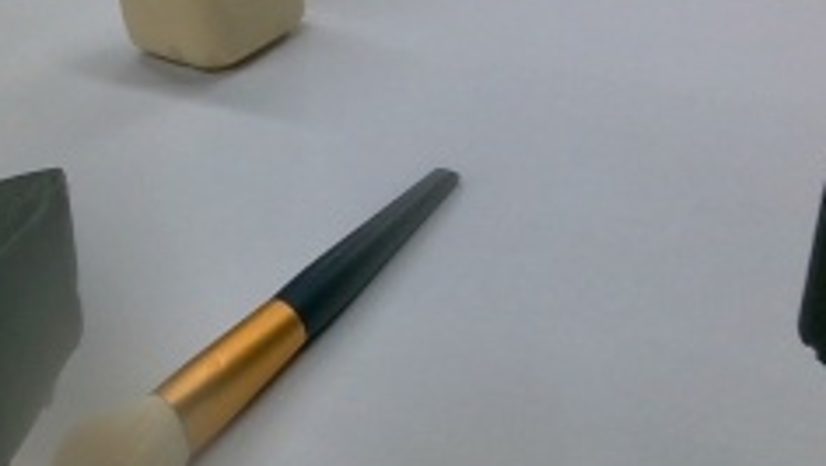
Query: How wide does the gold ferrule seen at (x=218, y=383) measure?
Result: That'd be about 1.7 cm.
Query: Figure out the length of the gold ferrule seen at (x=218, y=383).
Result: It measures roughly 4.4 cm.
Query: What depth would a depth sensor at the camera report for the gold-ferruled makeup brush seen at (x=127, y=453)?
Result: I'd estimate 17.8 cm.
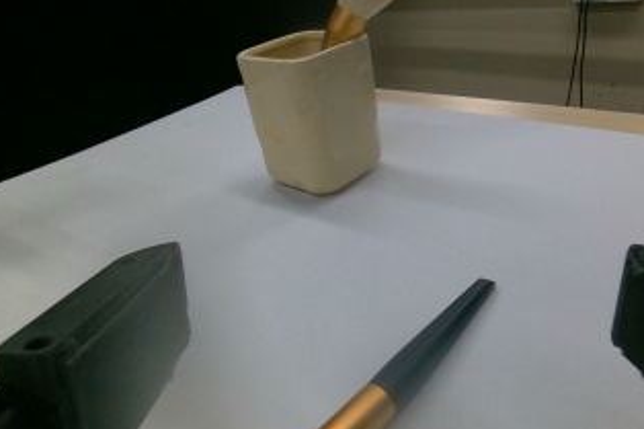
Query: How wide does the cream square cup measure?
Result: That'd be about 9.6 cm.
Query: Figure out the length of the cream square cup.
Result: It measures roughly 13.4 cm.
Query: What depth would a depth sensor at the camera report for the cream square cup?
Result: I'd estimate 30.3 cm.
